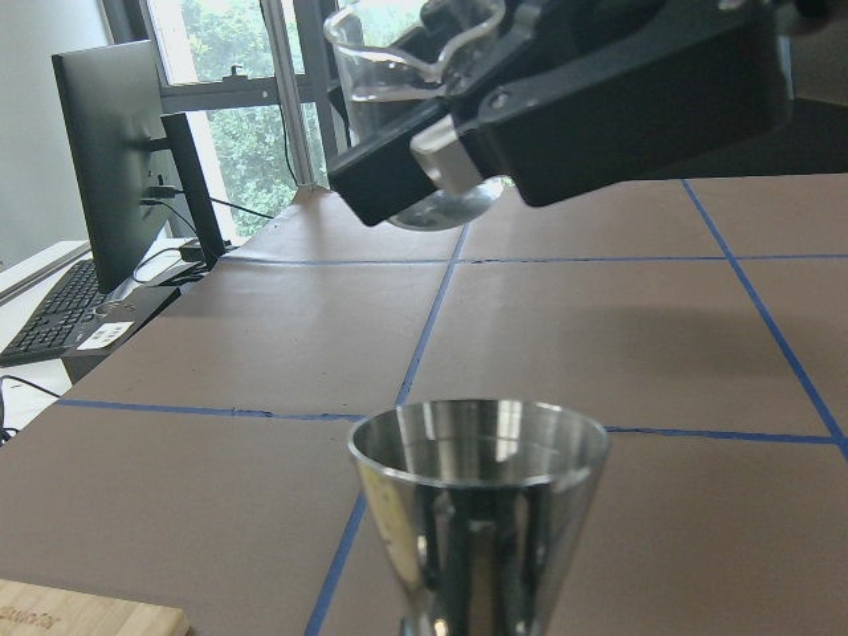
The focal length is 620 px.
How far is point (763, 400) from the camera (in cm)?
58.5
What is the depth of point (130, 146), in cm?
97.2
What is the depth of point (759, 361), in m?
0.643
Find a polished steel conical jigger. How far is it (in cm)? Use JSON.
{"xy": [478, 486], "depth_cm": 16.7}
